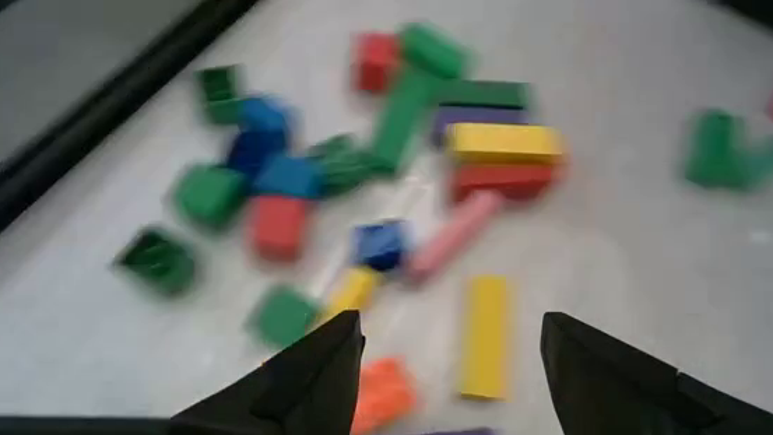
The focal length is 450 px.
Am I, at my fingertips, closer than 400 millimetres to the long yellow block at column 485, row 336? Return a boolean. true
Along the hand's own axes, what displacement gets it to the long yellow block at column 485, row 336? right 43 millimetres, then down 85 millimetres, then forward 147 millimetres
